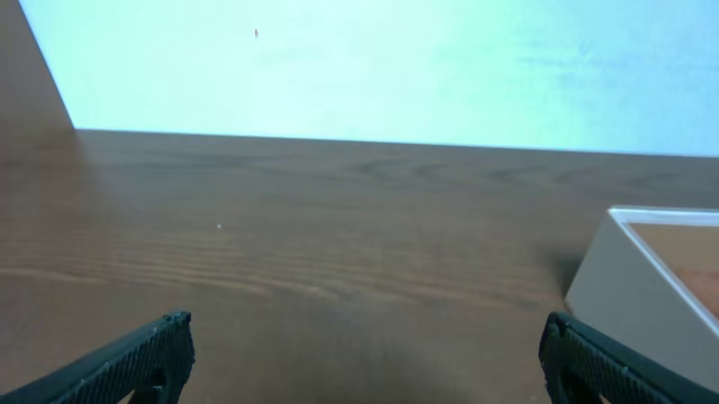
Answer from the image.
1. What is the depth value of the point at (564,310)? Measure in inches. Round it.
13 inches.
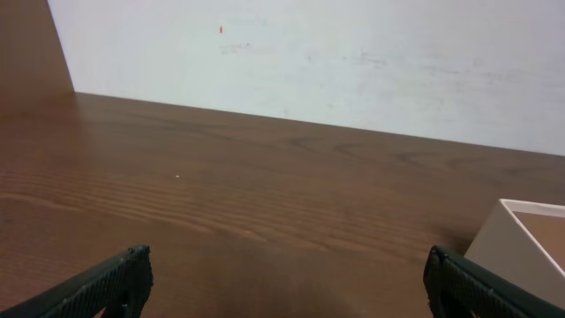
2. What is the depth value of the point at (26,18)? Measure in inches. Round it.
21 inches.
